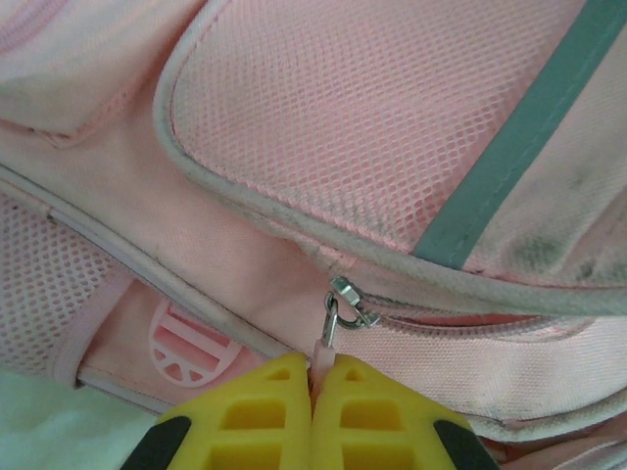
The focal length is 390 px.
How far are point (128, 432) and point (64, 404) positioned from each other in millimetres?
29

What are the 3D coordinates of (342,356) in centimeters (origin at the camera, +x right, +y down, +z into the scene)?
(0.8, 2.7, 8.9)

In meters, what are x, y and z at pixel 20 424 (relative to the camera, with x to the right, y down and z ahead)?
(-0.118, 0.076, 0.156)

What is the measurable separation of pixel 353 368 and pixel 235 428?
0.03 m

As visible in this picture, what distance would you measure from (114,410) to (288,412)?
12.7 centimetres

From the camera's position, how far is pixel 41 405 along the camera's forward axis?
0.519 feet

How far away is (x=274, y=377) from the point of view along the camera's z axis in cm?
8.1

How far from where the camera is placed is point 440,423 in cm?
6.3

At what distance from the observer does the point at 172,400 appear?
140 mm

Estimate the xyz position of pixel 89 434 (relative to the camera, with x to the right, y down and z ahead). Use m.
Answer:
(-0.090, 0.081, 0.158)

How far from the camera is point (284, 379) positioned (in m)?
0.08

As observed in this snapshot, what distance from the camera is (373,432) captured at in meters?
0.06

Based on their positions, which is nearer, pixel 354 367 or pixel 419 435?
pixel 419 435

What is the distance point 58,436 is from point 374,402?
0.497 feet

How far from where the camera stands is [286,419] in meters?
0.07

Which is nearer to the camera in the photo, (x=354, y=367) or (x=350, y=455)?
(x=350, y=455)

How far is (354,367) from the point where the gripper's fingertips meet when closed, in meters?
0.01

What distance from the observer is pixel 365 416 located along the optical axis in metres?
0.07

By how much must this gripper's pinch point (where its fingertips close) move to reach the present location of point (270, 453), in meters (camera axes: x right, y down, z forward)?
(-0.006, -0.001, -0.035)

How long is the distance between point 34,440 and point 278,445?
153 mm

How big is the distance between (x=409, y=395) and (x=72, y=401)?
0.496 ft

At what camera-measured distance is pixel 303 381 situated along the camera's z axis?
0.08 m
